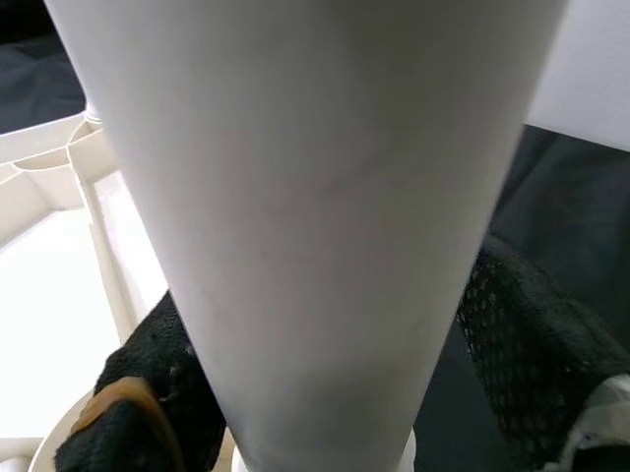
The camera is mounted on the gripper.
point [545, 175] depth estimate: 28.3 centimetres.
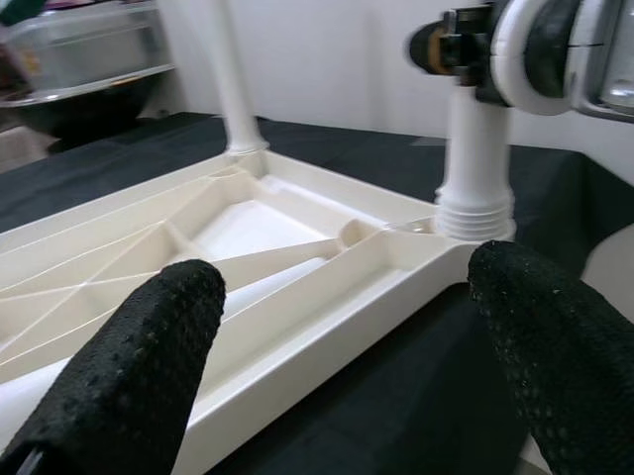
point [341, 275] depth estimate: 26.4 centimetres.
